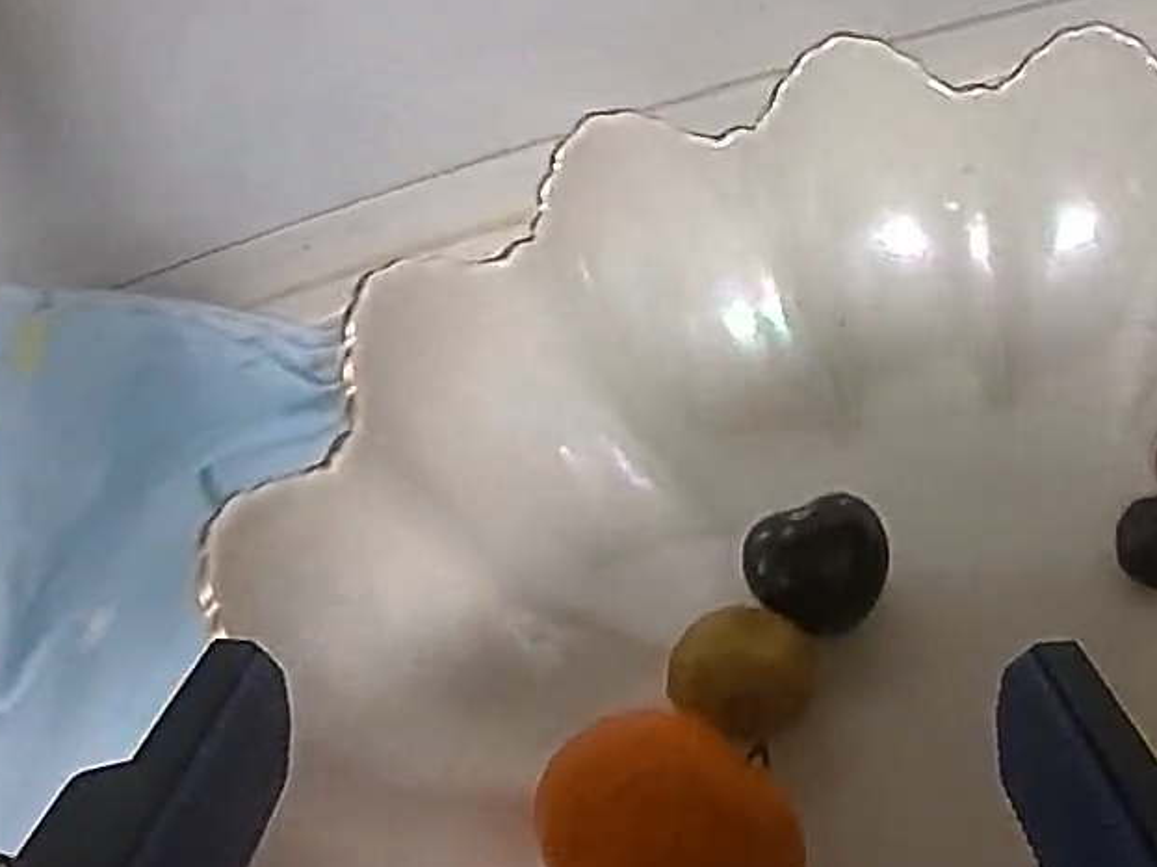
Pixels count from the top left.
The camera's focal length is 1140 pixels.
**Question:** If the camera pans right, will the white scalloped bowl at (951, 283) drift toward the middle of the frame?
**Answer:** yes

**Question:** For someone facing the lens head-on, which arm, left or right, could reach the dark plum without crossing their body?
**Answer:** left

